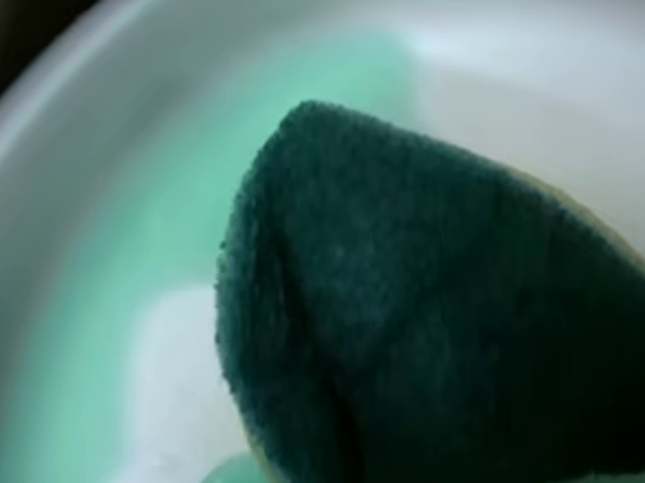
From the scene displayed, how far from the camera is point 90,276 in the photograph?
10.5cm

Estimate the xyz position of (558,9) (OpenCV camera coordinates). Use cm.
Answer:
(3.9, -3.8, 11.8)

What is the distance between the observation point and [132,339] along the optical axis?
0.344ft

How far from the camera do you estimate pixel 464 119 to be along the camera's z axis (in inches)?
4.48

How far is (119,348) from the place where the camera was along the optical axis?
10.5 cm

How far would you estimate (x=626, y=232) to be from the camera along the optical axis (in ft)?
0.39

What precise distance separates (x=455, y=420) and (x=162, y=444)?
0.04 metres

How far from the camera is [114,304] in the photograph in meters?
0.10

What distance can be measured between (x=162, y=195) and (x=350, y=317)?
34 mm

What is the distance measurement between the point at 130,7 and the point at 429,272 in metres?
0.06

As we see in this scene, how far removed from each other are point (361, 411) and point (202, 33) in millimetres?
60

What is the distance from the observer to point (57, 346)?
104 mm

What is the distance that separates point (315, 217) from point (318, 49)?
3.0cm

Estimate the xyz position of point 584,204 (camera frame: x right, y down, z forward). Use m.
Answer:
(0.043, -0.006, 0.115)

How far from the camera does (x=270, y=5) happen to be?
11.1 cm

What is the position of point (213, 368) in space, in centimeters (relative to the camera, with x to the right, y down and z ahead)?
(-1.6, 1.9, 10.5)

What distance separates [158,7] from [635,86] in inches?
3.06

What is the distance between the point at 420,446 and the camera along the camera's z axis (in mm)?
92
